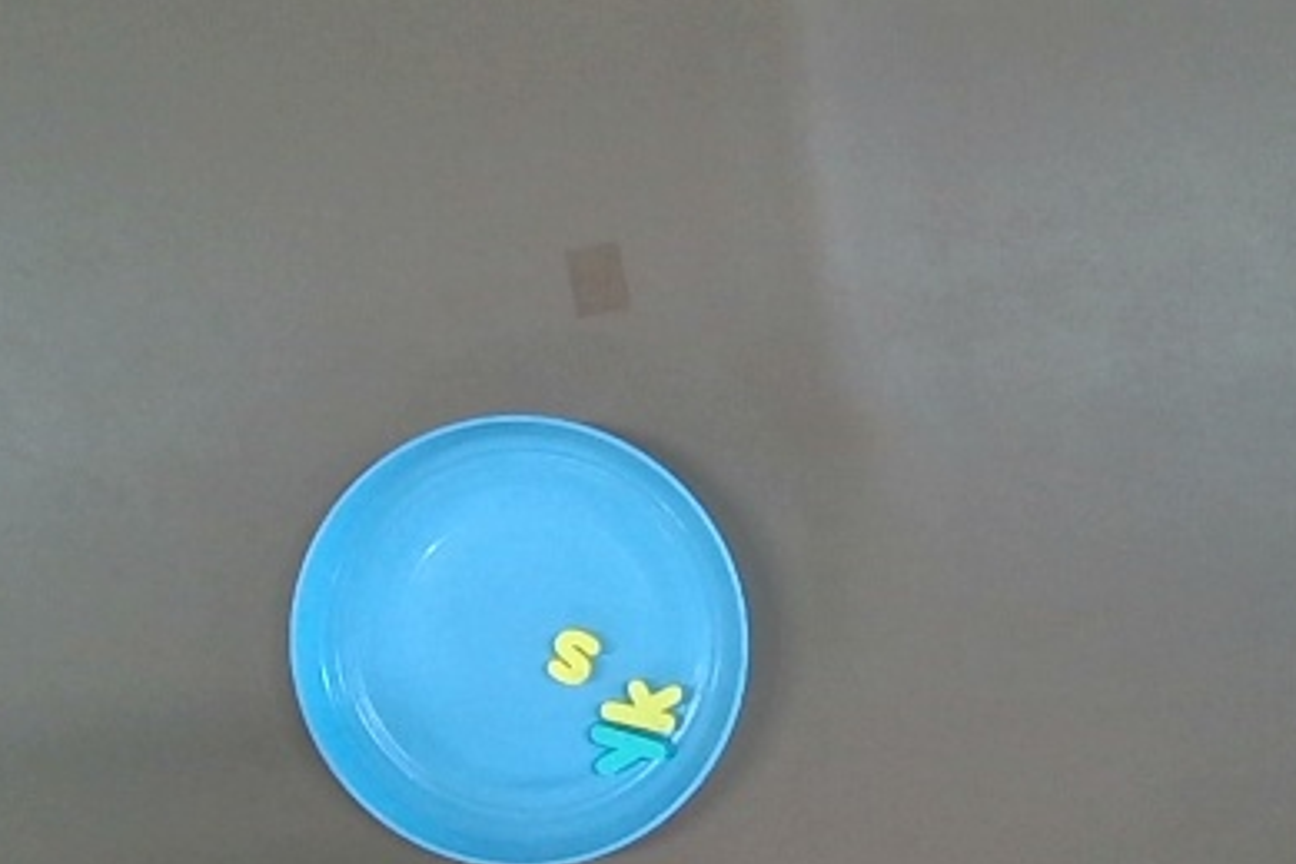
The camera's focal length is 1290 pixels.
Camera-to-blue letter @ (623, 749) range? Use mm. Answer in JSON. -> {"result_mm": 574}
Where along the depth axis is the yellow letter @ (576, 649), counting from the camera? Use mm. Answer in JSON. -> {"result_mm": 571}
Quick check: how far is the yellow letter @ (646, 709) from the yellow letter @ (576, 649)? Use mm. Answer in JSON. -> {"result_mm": 41}
